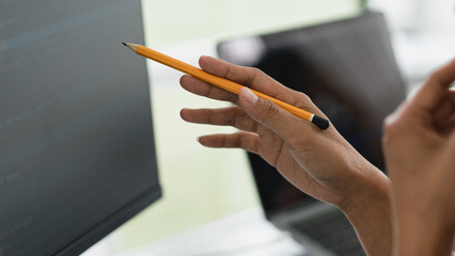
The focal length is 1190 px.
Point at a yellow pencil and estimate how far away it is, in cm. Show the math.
Location: (221, 81)
Edge pixels: (123, 43), (328, 124)
Size in pixels = √((328 − 123)² + (124 − 43)²) = 220 px
True size ≈ 17.0 cm
Depth = focal length × true size / size in pixels = 1190 × 17.0 / 220 = 92.0 cm
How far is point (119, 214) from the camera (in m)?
0.990
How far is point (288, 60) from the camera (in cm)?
125.2
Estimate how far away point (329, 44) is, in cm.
129.2
